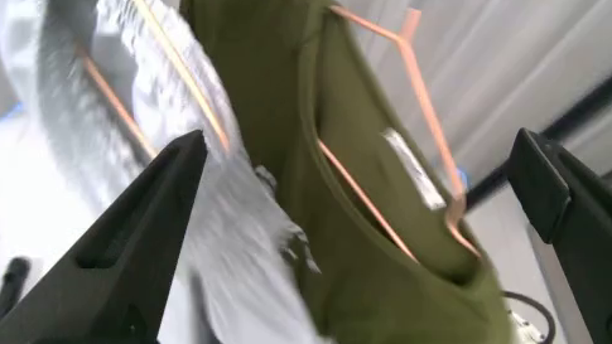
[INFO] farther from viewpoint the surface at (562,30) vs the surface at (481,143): The surface at (481,143)
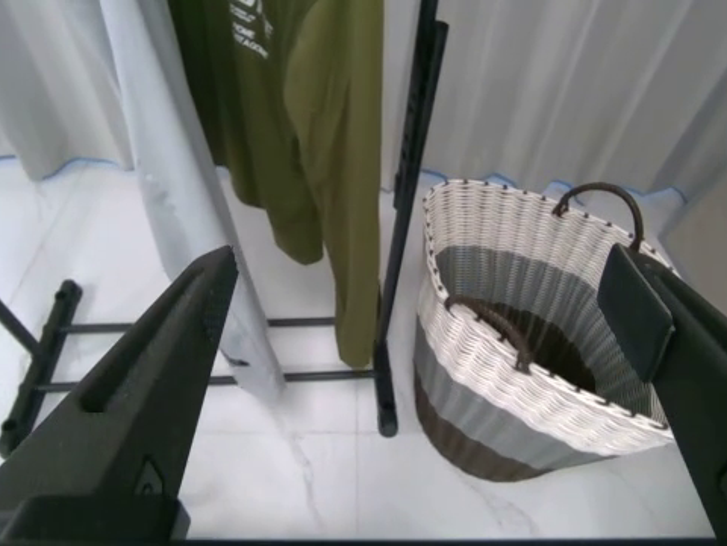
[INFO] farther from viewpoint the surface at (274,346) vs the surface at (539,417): The surface at (274,346)
